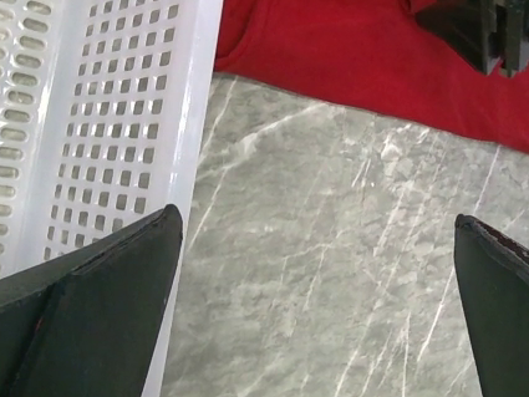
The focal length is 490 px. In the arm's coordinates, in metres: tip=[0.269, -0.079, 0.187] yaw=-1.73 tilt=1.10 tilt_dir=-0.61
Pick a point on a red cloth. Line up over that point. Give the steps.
Red cloth: at (319, 25)
Spot straight below the gripper: (130, 205)
Offset right in the picture ≈ 0.126 m
Offset up in the picture ≈ 0.131 m
Picture right, in the arm's axes = (cos(yaw), sin(yaw)) = (cos(-1.73), sin(-1.73)) = (-0.159, -0.987)
Picture up, in the arm's axes = (-sin(yaw), cos(yaw)) = (0.987, -0.159)
Move = offset right · picture right + offset up · picture up = 0.126 · (-0.159, -0.987) + 0.131 · (0.987, -0.159) = (0.109, -0.145) m
Target = tip + move = (0.269, -0.079) + (0.109, -0.145) = (0.378, -0.224) m
Length of the move = √(0.109² + (-0.145)²) = 0.181 m
Lined up before the move (within 0.02 m)? 0.181 ≥ 0.02, so no
